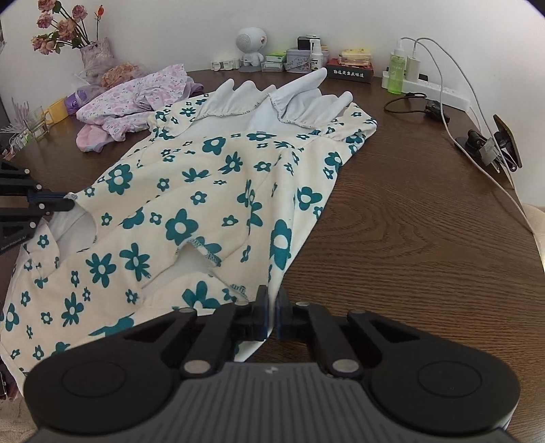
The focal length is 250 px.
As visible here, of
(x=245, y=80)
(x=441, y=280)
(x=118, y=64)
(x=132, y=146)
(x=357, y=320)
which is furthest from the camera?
(x=118, y=64)

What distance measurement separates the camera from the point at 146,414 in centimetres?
3.6

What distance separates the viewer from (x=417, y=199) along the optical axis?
0.231m

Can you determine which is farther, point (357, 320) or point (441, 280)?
point (441, 280)

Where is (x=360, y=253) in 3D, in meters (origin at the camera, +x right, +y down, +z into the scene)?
(0.070, 0.017, 0.195)

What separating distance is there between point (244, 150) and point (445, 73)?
1.959 feet

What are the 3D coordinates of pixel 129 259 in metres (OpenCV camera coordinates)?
(-0.111, 0.021, 0.173)

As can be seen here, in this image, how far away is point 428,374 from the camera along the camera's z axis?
0.046 metres

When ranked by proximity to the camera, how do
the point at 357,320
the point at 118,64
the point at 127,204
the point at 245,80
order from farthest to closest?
the point at 118,64, the point at 245,80, the point at 127,204, the point at 357,320

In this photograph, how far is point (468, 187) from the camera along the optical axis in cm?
24.1

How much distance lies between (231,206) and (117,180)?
13.7cm

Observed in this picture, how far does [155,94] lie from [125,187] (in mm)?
292

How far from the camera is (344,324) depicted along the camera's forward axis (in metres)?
0.084

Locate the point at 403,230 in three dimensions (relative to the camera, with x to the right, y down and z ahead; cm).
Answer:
(11.6, -0.1, 20.7)

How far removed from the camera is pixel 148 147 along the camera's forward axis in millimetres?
306

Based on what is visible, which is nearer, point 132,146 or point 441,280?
point 441,280

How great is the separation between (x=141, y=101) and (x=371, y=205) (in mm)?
460

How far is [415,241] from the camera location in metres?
0.197

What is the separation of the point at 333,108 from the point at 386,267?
0.837 feet

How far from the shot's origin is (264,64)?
56.5 centimetres

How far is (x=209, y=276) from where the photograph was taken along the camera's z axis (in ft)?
0.546

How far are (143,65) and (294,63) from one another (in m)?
0.603

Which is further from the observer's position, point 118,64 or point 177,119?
point 118,64
